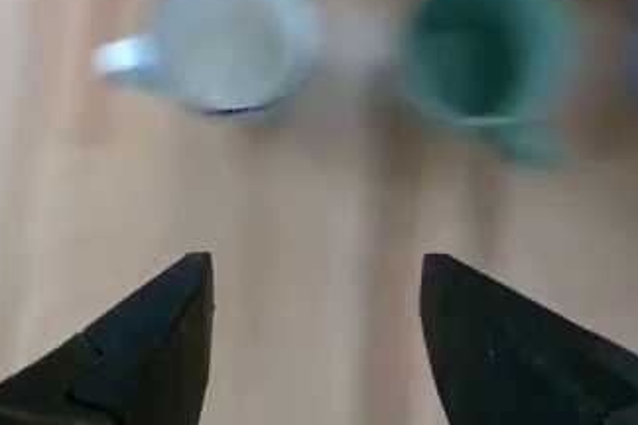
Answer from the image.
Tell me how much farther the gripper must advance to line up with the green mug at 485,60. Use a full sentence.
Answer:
In the gripper's forward direction, the gap from the tips to the green mug at 485,60 measures 320 mm.
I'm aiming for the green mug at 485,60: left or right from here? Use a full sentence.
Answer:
The green mug at 485,60 lies to the gripper's right.
